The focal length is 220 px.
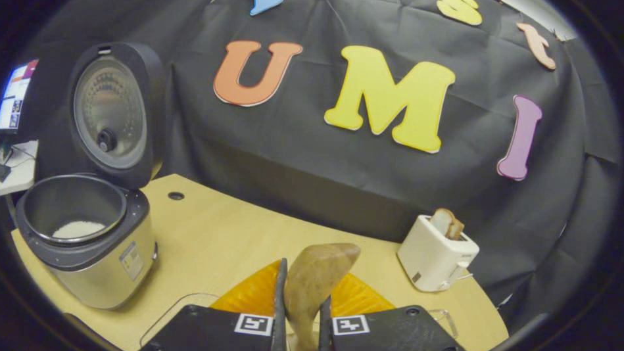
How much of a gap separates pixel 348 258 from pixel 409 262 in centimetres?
52.3

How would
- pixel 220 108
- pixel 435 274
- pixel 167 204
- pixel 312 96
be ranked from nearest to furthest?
pixel 435 274
pixel 167 204
pixel 312 96
pixel 220 108

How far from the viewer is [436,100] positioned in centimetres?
52.2

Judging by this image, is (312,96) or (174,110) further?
(174,110)

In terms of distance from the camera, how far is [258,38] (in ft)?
2.268

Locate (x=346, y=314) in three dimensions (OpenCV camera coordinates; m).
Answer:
(0.017, 0.070, 0.076)

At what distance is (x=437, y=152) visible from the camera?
0.544 m

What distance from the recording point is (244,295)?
89mm

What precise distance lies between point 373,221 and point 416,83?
499 mm

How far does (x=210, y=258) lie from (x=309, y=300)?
374 mm

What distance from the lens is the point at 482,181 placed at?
0.505 m

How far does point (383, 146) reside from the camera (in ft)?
1.960

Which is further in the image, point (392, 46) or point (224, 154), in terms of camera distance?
point (224, 154)

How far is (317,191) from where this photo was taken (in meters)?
0.673

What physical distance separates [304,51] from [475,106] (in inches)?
23.53

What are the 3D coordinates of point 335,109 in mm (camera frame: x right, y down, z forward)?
(74, -229, 629)

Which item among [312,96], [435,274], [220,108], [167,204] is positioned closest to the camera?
[435,274]

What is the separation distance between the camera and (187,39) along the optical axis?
0.723 meters

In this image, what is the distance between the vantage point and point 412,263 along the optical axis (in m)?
0.475

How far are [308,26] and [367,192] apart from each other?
71.6 cm

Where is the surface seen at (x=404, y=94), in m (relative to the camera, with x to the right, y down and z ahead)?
(0.274, -0.271, 0.553)

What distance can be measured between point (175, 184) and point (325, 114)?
0.609 m
